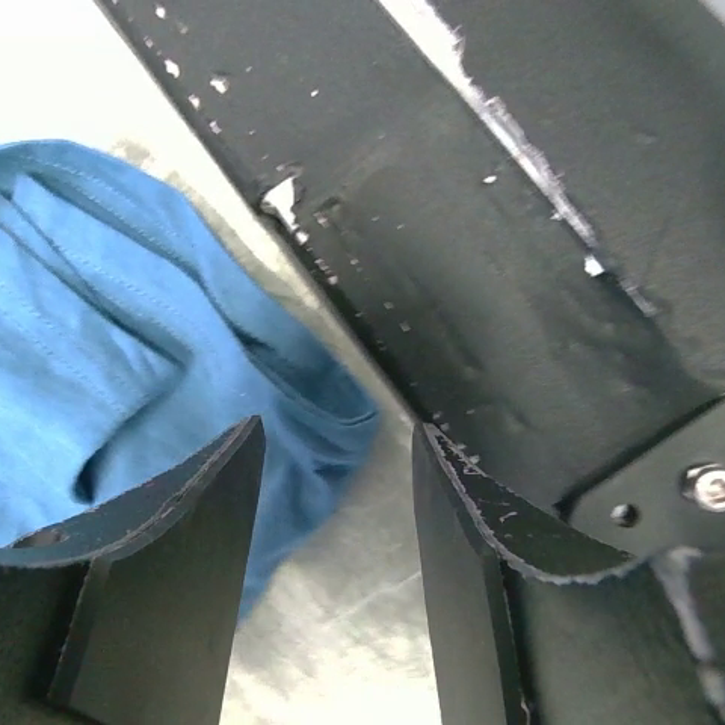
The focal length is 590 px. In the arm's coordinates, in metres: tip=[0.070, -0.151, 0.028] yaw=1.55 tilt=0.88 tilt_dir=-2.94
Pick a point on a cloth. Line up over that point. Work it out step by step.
Cloth: pixel (74, 336)
Where the gripper would land: (354, 427)
Error right in the image ~ -0.081 m
Error up in the image ~ 0.024 m
Image right, in the arm's axes = (cos(yaw), sin(yaw)) = (cos(1.55), sin(1.55)) = (0.021, 1.000)
Image up, in the arm's axes = (-sin(yaw), cos(yaw)) = (-1.000, 0.021)
Move = error right * image right + error up * image up = -0.081 * (0.021, 1.000) + 0.024 * (-1.000, 0.021) = (-0.026, -0.080) m
Target = tip + move = (0.070, -0.151) + (-0.026, -0.080) = (0.044, -0.231) m
Length of the move = sqrt((-0.026)**2 + (-0.080)**2) = 0.084 m
Lined up to begin with (within 0.02 m)? 0.084 >= 0.02, so no
